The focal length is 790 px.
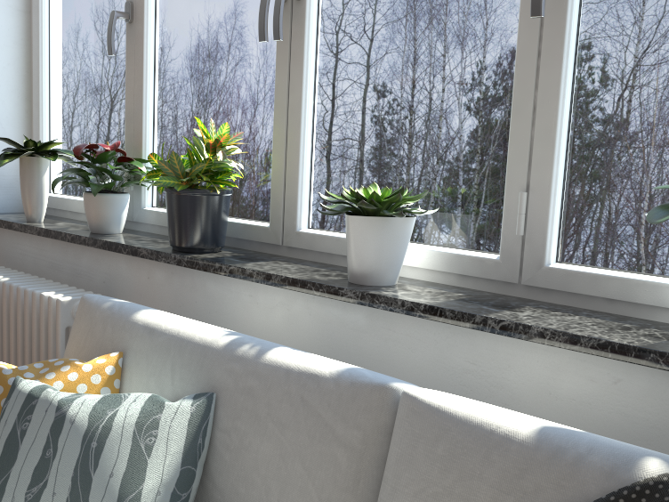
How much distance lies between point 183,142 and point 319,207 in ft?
2.14

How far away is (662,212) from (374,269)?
670 millimetres

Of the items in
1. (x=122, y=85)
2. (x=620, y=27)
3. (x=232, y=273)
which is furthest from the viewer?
(x=122, y=85)

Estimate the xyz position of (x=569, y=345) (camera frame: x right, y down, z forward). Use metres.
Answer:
(0.42, 0.17, 1.42)

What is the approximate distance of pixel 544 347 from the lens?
4.88 ft

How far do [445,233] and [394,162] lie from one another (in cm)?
24

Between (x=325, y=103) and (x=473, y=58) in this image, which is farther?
(x=325, y=103)

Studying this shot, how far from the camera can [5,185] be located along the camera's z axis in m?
3.18

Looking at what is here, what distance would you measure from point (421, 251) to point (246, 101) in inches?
31.4

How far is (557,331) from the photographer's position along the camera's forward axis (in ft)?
4.71

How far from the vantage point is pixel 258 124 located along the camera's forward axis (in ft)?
7.74

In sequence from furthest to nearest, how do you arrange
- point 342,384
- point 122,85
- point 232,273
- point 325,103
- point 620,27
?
1. point 122,85
2. point 325,103
3. point 232,273
4. point 620,27
5. point 342,384

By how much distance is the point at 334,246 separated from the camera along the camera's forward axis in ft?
6.98

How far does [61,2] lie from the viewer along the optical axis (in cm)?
307

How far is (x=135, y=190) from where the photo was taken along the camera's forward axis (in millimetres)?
2742

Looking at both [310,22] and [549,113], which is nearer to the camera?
[549,113]

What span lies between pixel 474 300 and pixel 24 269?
6.10ft

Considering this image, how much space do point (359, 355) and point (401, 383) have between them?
411 millimetres

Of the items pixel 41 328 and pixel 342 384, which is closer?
pixel 342 384

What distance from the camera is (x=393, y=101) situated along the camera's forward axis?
2.02 m

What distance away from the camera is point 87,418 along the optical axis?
1.49 meters

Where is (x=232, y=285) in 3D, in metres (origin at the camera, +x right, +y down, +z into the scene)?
(-0.27, 0.09, 2.09)

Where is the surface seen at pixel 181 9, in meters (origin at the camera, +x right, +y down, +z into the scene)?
(-0.50, -0.78, 2.57)
